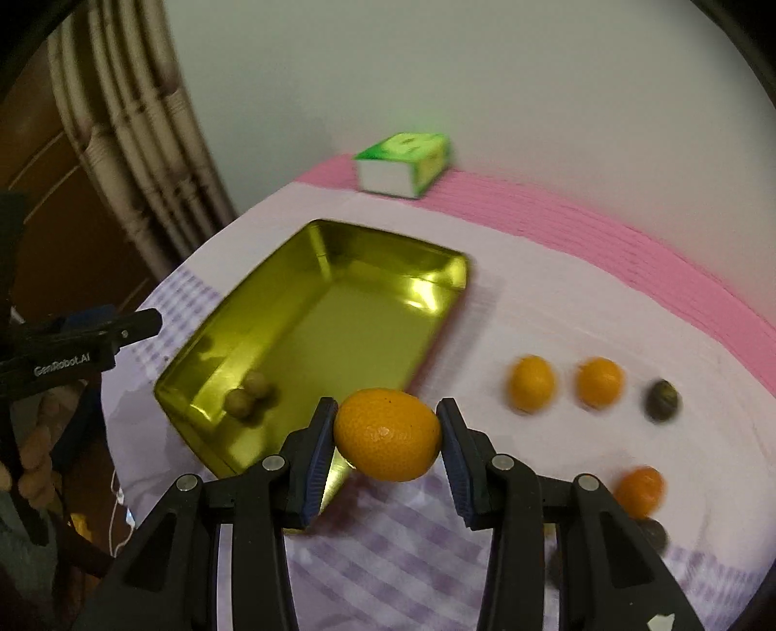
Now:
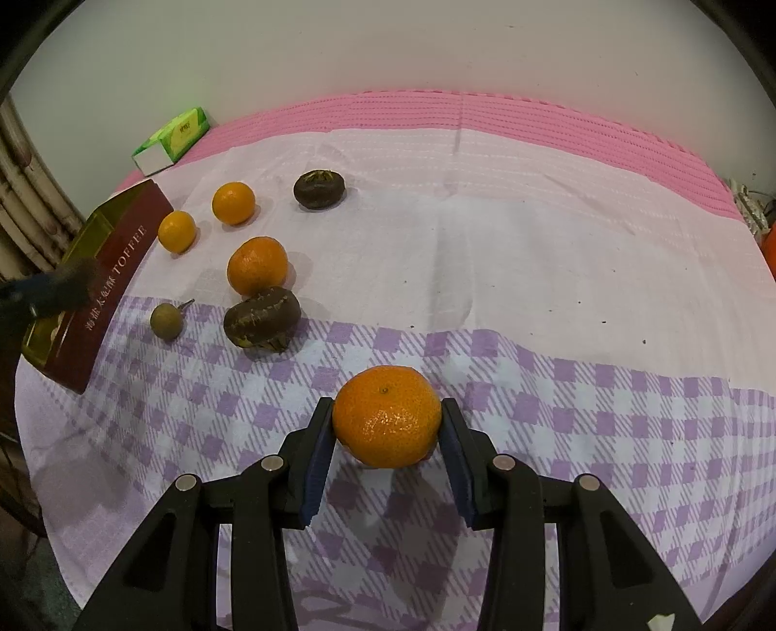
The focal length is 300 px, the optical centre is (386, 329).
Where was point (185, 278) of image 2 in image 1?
[526, 454]
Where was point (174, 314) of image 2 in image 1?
hidden
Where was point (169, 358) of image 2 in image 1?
hidden
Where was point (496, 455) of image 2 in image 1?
on the gripper
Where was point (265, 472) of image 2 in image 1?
on the gripper
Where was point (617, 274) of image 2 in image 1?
out of view
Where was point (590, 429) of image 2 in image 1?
out of view
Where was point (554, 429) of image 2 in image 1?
out of view
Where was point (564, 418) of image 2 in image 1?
out of view
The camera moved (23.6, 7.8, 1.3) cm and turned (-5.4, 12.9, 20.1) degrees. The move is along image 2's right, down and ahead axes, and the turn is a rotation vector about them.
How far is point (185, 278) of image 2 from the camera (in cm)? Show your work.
Match in image 1: (526, 454)
Lens distortion: too large to triangulate
Depth ≈ 19.5 cm
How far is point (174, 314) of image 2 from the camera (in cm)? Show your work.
Match in image 1: hidden, so can't triangulate
Depth ≈ 16.1 cm
